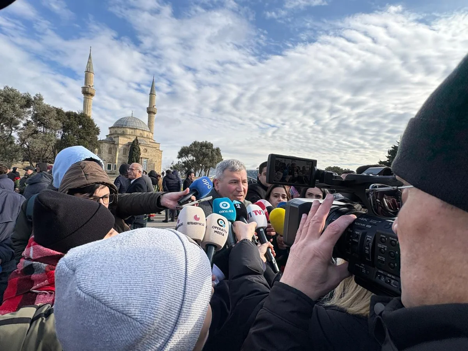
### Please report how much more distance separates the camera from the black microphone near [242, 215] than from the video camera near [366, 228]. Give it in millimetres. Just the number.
514

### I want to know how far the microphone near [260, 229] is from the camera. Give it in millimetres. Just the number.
1119

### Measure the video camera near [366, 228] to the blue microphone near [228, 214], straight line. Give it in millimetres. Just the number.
512

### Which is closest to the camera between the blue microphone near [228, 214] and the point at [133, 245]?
point at [133, 245]

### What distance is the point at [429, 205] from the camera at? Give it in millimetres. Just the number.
473

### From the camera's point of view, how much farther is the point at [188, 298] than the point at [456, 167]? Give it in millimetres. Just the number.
141

